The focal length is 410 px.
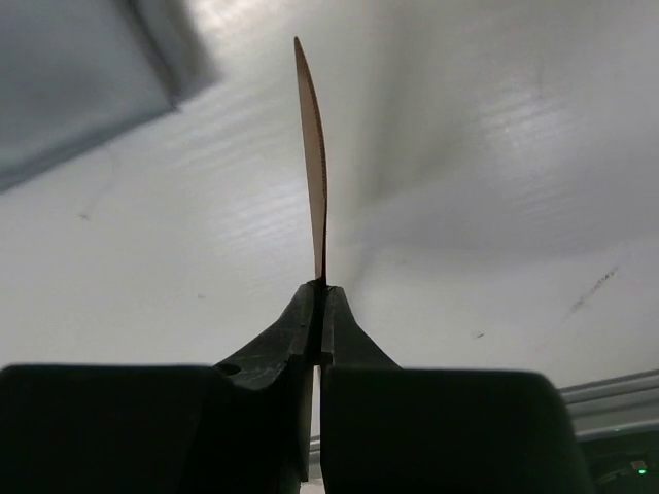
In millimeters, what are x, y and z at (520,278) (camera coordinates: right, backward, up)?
(82, -182, -16)

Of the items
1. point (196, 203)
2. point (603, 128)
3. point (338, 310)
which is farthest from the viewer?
point (196, 203)

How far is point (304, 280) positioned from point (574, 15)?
0.460 feet

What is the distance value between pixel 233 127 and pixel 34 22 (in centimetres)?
6.4

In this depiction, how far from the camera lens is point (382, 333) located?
8.17 inches

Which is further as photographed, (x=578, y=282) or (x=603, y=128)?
(x=578, y=282)

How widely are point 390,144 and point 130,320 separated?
6.40 inches

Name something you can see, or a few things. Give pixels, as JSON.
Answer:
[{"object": "blade", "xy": [312, 154]}]

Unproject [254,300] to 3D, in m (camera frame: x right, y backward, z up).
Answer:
(-0.041, -0.198, -0.027)

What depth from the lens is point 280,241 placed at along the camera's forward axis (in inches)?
6.93

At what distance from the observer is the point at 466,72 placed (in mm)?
132

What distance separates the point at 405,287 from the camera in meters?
0.19

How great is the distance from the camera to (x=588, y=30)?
12.3 cm

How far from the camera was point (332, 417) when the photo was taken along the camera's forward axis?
0.101ft

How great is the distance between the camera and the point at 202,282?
7.59 inches

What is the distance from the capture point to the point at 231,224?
0.17 meters

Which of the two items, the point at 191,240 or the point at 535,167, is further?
the point at 191,240
